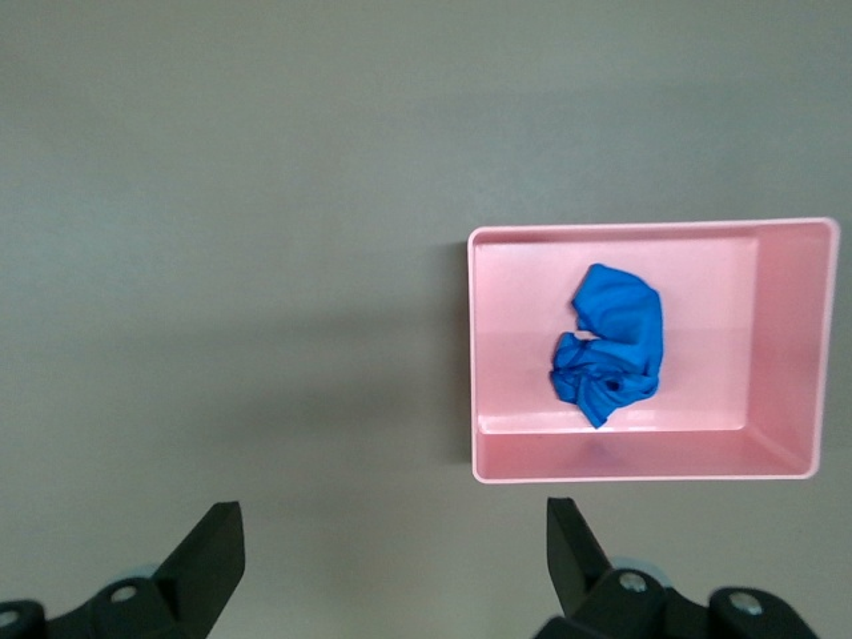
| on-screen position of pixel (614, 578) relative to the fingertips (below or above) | below |
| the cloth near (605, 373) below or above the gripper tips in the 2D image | above |
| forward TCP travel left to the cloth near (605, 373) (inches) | 14.4 |
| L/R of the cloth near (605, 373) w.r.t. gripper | right |
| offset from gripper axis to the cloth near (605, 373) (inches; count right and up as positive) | [7.7, -1.4] |
